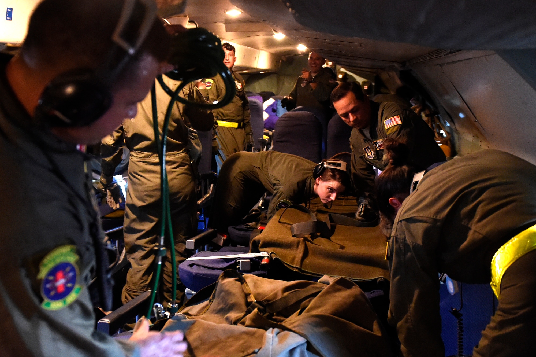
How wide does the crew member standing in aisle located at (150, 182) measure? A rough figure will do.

0.5 m, roughly.

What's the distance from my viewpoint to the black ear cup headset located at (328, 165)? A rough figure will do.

It's about 3.1 m away.

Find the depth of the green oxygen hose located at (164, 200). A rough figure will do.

1.3 m or so.

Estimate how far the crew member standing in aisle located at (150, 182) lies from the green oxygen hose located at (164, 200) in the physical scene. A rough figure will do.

It's about 1.7 m.

